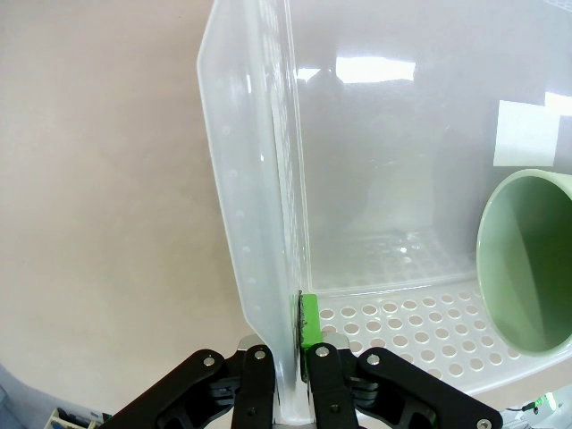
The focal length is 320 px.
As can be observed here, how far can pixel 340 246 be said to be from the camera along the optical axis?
0.206m

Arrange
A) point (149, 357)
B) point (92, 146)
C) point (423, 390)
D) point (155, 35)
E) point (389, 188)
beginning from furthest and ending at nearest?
point (149, 357) → point (389, 188) → point (92, 146) → point (155, 35) → point (423, 390)

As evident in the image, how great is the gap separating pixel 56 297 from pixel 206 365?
204 mm

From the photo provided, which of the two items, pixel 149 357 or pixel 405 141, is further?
pixel 149 357

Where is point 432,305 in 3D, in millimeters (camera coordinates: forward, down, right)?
(198, 58, 98)

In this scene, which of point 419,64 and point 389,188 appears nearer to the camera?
point 419,64

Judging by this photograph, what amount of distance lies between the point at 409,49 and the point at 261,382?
6.66 inches

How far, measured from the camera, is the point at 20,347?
26.2 cm

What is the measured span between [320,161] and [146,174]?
0.321 feet

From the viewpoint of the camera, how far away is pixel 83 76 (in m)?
0.141

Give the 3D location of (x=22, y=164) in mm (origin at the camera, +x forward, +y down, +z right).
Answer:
(165, -37, -178)

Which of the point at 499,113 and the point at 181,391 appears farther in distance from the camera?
the point at 499,113

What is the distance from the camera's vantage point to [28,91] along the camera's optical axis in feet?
0.469

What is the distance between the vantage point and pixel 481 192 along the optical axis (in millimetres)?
189

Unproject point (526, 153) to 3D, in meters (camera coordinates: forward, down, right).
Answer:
(0.172, -0.044, 0.162)

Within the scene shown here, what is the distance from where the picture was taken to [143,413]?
0.239 feet

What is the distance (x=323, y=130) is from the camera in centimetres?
17.2

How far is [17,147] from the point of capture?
0.524 feet

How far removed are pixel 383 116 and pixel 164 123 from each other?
0.117 metres

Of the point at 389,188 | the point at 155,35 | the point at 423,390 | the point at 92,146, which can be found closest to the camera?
the point at 423,390

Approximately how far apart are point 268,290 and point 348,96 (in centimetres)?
11.8

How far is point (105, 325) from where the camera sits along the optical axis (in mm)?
222

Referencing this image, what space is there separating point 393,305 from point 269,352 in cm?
12.7
